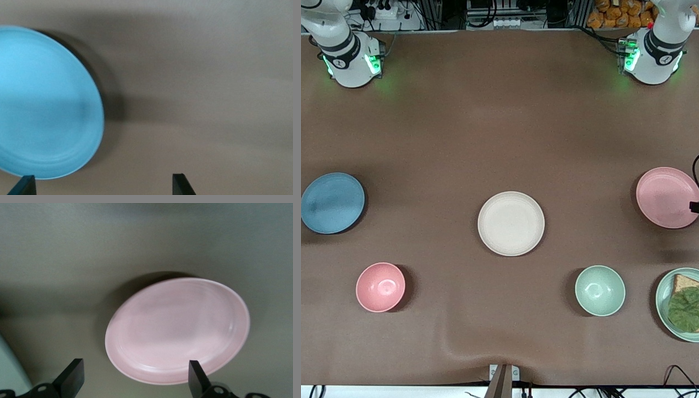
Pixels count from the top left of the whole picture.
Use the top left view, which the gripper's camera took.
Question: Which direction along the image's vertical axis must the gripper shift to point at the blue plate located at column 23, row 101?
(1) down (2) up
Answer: (2) up

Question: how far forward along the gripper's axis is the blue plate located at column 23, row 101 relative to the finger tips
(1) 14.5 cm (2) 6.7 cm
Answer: (1) 14.5 cm

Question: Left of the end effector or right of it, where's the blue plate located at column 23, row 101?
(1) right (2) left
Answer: (2) left

